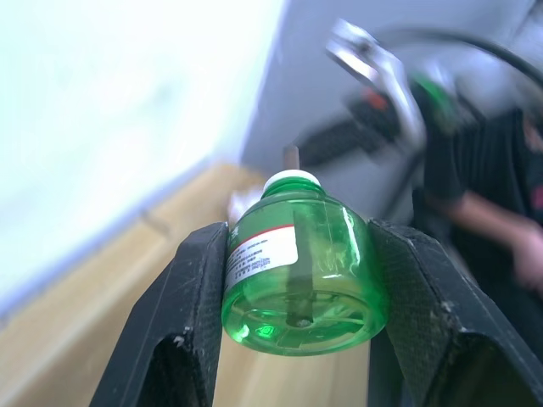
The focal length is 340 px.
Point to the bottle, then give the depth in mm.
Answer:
[297, 275], 72 mm

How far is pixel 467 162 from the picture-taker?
84.1 cm

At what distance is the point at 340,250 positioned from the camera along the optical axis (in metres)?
0.077

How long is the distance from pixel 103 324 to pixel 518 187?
94.4 cm

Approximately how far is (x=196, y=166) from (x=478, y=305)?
0.528 meters

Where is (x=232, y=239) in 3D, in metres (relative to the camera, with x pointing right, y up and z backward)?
(-0.010, -0.010, -0.089)

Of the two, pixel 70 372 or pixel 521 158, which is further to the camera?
pixel 521 158

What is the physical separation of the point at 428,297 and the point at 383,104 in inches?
8.24

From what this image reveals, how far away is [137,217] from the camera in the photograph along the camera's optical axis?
43.3cm

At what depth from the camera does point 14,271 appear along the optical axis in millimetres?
279

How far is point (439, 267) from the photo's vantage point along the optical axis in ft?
0.217

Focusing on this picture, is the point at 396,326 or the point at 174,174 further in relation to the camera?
the point at 174,174

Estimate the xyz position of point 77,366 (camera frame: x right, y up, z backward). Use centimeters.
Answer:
(-14.4, -12.3, -24.8)

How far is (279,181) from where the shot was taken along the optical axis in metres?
0.108

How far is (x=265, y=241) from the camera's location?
79mm

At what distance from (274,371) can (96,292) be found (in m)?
0.178

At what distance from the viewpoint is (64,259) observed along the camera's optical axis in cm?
33.2

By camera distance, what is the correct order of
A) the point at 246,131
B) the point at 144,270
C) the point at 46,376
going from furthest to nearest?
the point at 246,131
the point at 144,270
the point at 46,376
